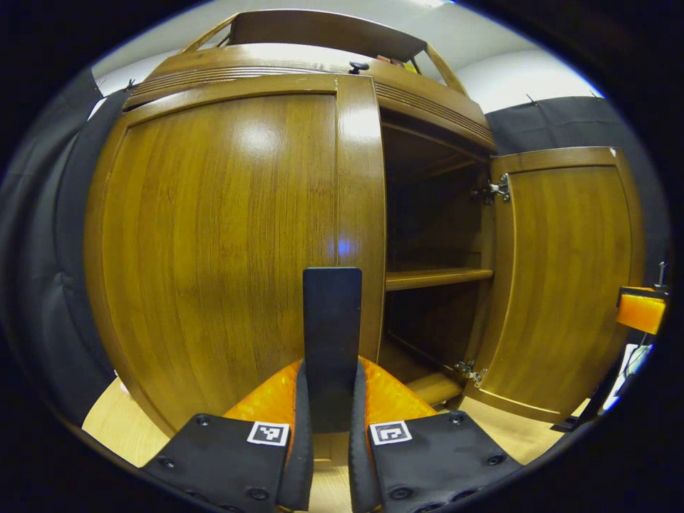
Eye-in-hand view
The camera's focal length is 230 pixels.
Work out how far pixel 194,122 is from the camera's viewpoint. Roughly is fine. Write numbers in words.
Thirteen centimetres
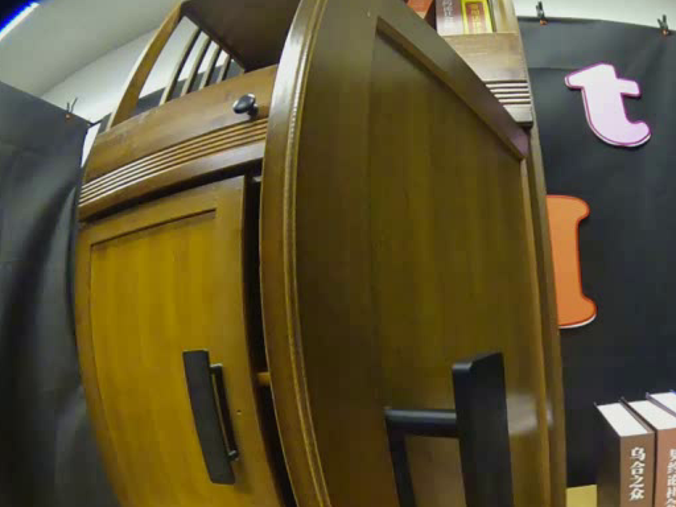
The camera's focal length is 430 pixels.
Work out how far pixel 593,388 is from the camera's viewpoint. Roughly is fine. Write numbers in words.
Sixty-eight centimetres
